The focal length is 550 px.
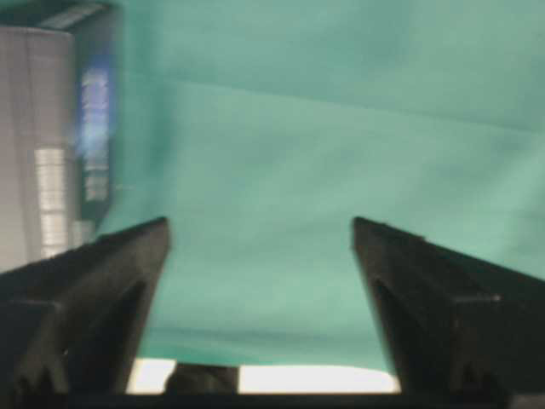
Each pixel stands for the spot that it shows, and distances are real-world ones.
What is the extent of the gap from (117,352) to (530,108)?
0.325 meters

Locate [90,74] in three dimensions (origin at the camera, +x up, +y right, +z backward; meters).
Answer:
(0.077, -0.100, -0.310)

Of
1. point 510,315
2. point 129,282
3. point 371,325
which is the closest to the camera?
point 510,315

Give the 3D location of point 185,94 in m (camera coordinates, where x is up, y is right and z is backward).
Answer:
(0.077, -0.055, -0.363)

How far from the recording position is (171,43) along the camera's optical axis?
34.8 centimetres

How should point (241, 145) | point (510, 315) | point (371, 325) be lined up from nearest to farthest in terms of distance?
point (510, 315), point (241, 145), point (371, 325)

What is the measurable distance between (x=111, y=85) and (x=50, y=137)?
0.256ft

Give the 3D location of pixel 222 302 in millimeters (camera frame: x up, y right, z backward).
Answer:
(-73, -37, -444)

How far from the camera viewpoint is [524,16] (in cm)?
33.2

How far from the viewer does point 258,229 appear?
410 mm

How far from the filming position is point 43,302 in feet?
0.304

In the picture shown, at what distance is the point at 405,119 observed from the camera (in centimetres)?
36.5

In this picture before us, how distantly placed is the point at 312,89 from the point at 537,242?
201 millimetres

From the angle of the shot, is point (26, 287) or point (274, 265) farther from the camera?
point (274, 265)

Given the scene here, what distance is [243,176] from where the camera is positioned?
39.0 cm

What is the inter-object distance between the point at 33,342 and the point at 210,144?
0.305m

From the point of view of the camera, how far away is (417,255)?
0.115 m

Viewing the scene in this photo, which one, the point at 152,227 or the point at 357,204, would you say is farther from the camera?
the point at 357,204

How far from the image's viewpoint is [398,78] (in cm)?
35.3

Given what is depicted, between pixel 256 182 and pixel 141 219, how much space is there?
0.091 meters

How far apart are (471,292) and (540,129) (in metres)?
0.313

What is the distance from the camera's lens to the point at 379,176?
38.5 cm
